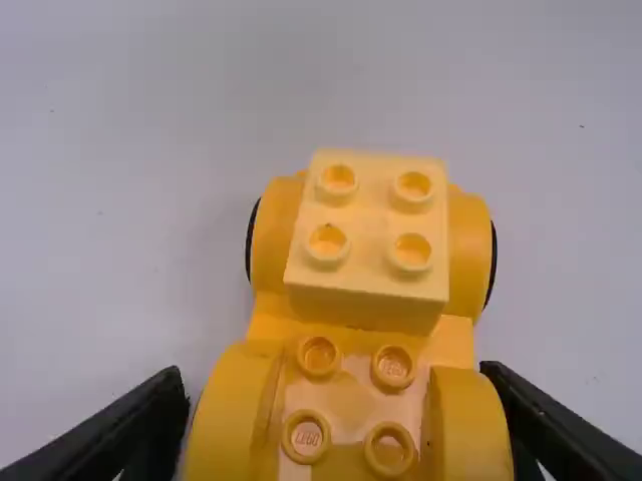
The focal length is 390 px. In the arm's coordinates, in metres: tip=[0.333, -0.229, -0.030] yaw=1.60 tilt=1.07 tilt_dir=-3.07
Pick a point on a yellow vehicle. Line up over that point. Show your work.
Yellow vehicle: pixel (365, 302)
Going straight down, the gripper lands at: (331, 386)
Error right in the picture ~ 0.008 m
Error up in the picture ~ 0.008 m
Picture right, in the arm's axes = (cos(yaw), sin(yaw)) = (cos(1.60), sin(1.60)) = (-0.029, 1.000)
Picture up, in the arm's axes = (-sin(yaw), cos(yaw)) = (-1.000, -0.029)
Move = error right * picture right + error up * picture up = 0.008 * (-0.029, 1.000) + 0.008 * (-1.000, -0.029) = (-0.008, 0.008) m
Goal = tip + move = (0.333, -0.229) + (-0.008, 0.008) = (0.325, -0.221) m
Length of the move = sqrt((-0.008)**2 + 0.008**2) = 0.011 m
Lined up to begin with (within 0.02 m)? 0.011 < 0.02, so yes
